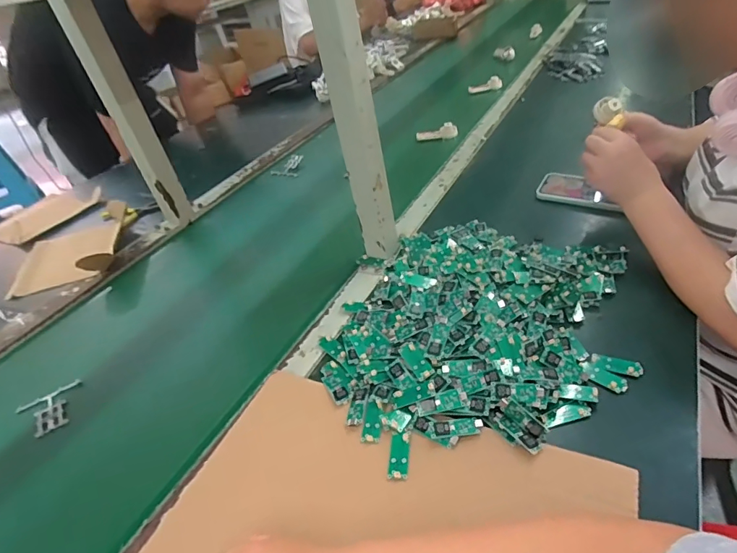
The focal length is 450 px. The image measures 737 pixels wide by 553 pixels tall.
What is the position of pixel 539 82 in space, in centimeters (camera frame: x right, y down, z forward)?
(47.2, -53.1, 120.3)

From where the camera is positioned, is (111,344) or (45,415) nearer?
(45,415)

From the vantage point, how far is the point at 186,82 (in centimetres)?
148.9

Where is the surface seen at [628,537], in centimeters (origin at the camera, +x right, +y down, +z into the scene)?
(17.9, 17.9, 29.3)

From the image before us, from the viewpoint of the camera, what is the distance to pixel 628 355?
0.484 meters

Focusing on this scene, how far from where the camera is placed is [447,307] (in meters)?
0.537

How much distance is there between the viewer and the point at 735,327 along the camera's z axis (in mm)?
455

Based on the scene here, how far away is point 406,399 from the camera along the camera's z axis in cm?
47.2

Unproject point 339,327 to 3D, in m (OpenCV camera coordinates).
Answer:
(-0.034, 0.065, 0.587)

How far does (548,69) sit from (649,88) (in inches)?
12.15

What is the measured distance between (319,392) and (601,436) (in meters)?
0.299

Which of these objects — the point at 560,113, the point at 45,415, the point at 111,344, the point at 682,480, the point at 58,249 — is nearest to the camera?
the point at 682,480

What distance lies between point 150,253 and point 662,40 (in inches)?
44.20

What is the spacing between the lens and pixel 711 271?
0.472 metres

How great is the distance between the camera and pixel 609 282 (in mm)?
558

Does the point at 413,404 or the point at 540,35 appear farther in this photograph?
the point at 540,35

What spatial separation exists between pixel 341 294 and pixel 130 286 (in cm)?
39.3

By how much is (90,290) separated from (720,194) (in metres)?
0.915

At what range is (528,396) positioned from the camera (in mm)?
435

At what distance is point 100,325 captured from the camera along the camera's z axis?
0.770 meters

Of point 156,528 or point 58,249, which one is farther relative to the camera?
point 58,249

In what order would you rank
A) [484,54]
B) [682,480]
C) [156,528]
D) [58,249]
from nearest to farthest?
[682,480], [156,528], [58,249], [484,54]

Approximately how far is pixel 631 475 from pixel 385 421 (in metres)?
0.232
